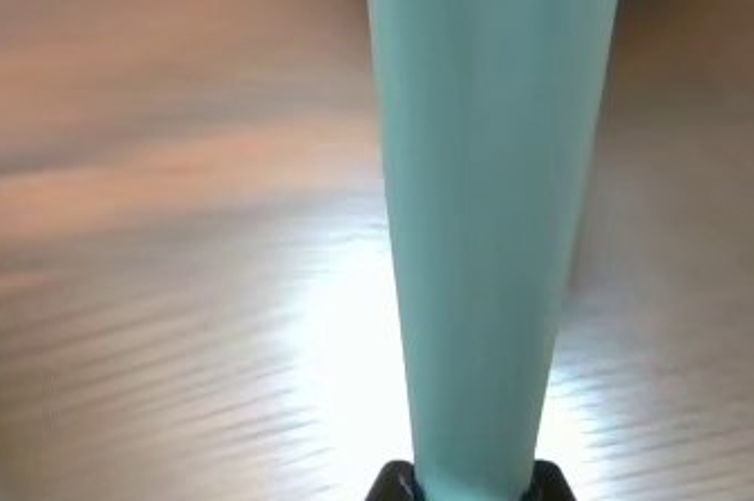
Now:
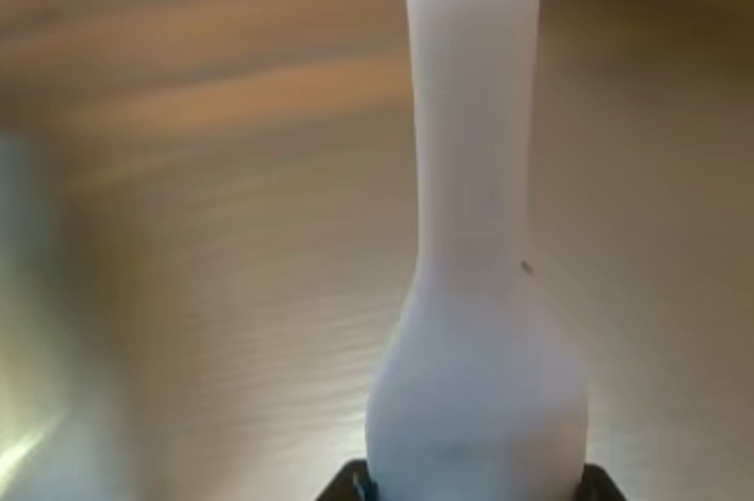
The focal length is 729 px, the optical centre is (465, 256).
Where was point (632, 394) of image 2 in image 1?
out of view
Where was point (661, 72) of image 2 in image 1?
out of view
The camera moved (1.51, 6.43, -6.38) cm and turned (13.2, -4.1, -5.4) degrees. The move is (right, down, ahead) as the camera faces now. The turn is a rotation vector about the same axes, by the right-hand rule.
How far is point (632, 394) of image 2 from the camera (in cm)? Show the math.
Match in image 1: out of view, so can't triangulate
Depth by eye: about 21.9 cm
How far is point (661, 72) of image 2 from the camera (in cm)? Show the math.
Match in image 1: out of view, so can't triangulate
Depth by eye: about 20.5 cm
